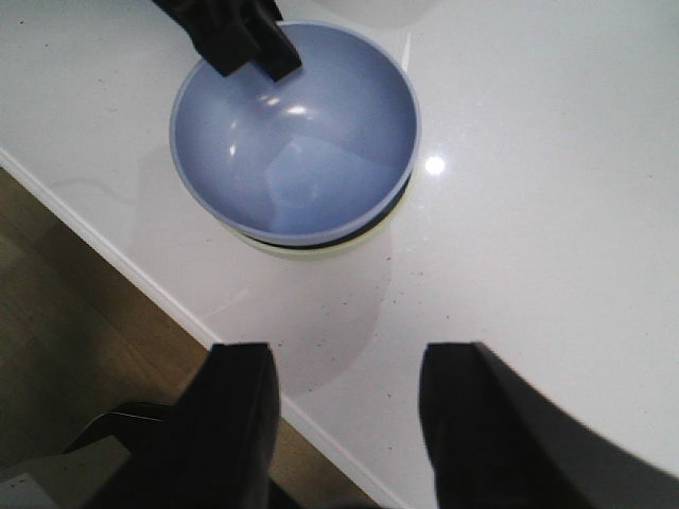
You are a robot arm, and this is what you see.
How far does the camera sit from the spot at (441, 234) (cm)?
~35.6 centimetres
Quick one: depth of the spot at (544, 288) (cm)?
~33.9 centimetres
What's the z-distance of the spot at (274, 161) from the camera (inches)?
~14.1 inches
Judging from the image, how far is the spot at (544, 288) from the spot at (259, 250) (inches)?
~7.4 inches
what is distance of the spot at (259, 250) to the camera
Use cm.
~35.3 centimetres
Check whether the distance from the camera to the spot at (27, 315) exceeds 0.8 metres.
Yes
